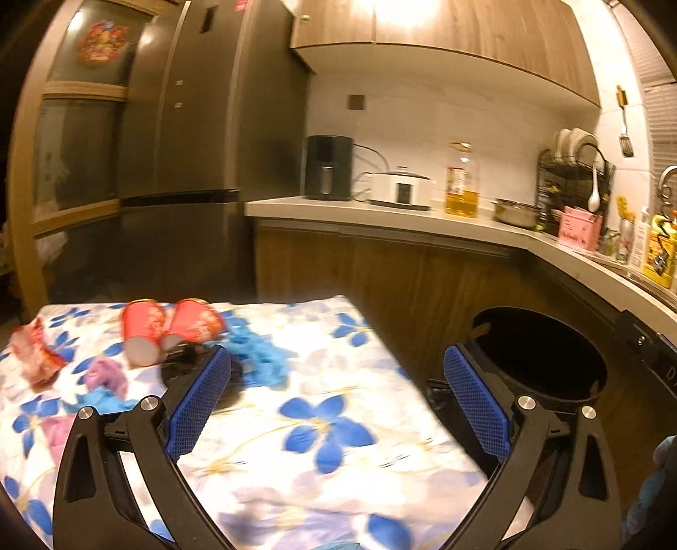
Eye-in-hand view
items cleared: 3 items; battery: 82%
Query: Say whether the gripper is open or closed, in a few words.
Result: It is open.
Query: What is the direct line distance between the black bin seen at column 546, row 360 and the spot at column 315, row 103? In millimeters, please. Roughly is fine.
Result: 1490 millimetres.
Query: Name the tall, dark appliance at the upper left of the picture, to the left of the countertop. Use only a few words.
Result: a refrigerator
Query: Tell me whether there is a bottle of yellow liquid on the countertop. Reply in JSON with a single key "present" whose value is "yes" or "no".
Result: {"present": "yes"}
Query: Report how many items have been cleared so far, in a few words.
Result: 3 items
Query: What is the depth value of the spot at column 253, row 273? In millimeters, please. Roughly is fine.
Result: 988 millimetres.
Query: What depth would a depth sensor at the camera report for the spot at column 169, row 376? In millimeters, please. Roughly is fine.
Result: 212 millimetres.
